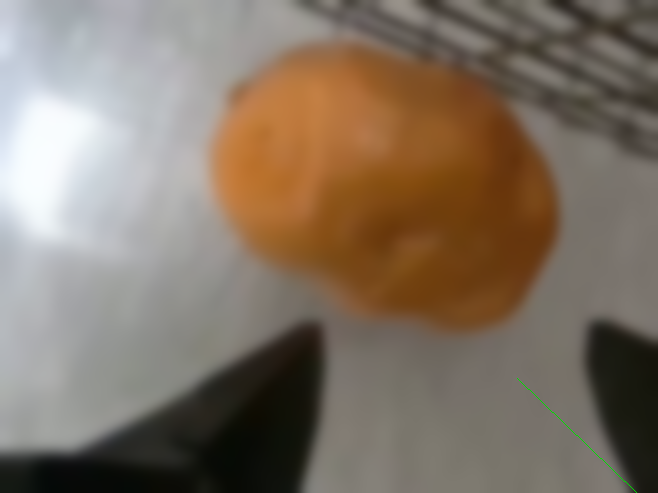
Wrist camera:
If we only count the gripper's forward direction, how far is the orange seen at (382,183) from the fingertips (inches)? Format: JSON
{"result_in": 0.3}
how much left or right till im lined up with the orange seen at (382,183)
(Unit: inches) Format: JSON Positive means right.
{"right_in": -0.6}
